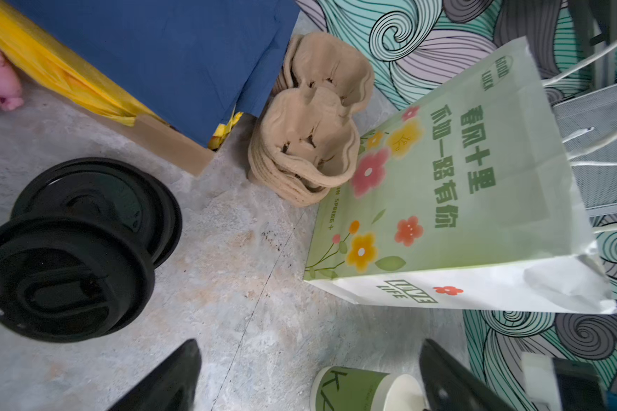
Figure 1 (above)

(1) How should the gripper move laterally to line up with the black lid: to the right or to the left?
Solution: left
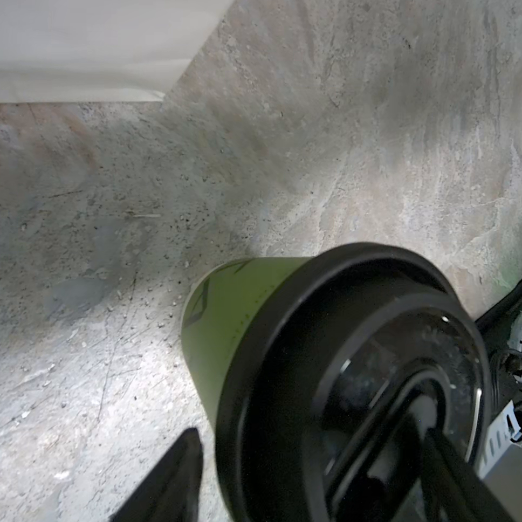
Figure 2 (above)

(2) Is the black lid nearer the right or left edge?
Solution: right
